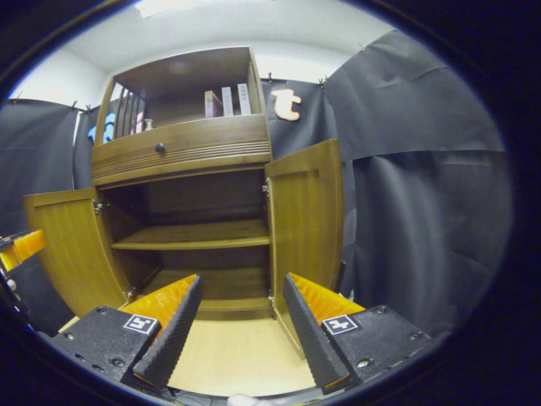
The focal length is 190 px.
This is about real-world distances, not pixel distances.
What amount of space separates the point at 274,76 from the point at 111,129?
1125 millimetres

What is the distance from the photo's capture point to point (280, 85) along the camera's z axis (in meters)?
0.999

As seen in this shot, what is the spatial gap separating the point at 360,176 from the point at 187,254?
3.445 feet

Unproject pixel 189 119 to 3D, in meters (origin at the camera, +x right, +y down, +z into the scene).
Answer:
(-0.381, -0.471, 0.728)

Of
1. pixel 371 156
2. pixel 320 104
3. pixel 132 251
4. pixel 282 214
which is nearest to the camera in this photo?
pixel 282 214

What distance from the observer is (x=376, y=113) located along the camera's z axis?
66.3cm

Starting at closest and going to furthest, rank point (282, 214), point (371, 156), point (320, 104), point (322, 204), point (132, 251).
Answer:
point (322, 204) → point (282, 214) → point (132, 251) → point (371, 156) → point (320, 104)

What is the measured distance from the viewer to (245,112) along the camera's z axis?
63.7 cm

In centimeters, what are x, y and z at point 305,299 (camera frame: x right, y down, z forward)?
(2.8, 7.7, 11.0)

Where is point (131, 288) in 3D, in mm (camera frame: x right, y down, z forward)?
(-491, 360, 431)

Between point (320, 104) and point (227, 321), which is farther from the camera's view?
point (320, 104)

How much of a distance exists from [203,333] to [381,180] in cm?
105.1

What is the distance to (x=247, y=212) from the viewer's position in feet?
2.581

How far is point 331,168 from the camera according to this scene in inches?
7.56

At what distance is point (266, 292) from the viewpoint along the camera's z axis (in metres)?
0.610

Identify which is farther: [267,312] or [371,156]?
[371,156]

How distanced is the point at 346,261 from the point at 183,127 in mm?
1218

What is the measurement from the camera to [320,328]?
0.071m

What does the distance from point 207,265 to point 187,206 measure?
343 millimetres

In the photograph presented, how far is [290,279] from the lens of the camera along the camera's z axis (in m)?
0.139

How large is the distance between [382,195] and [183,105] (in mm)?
1113

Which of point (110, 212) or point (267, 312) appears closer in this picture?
point (110, 212)

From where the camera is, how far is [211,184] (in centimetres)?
74.2
